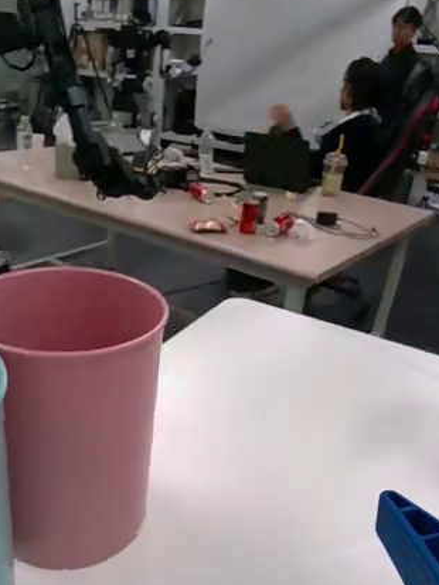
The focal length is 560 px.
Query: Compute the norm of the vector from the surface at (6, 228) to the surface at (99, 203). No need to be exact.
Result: 7 ft.
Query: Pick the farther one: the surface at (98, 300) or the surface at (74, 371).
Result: The surface at (98, 300).
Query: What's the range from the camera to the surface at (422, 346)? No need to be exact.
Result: 10 ft.
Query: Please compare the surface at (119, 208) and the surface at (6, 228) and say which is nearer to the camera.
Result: The surface at (119, 208).
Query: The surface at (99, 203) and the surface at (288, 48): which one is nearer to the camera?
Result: The surface at (99, 203).
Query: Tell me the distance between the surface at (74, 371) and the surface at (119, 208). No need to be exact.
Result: 5 ft.
